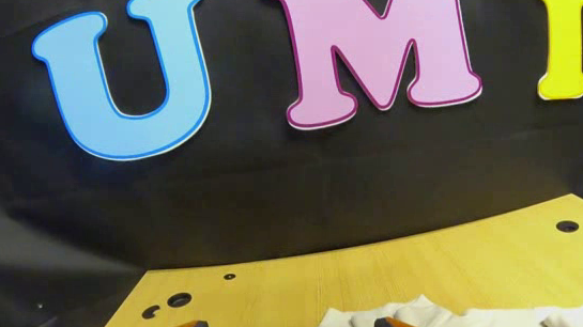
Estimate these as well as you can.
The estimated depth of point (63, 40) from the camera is 47.1 centimeters.
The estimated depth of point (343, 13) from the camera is 49.6 centimeters.
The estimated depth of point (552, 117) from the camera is 56.7 centimeters.
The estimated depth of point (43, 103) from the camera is 51.2 centimeters.
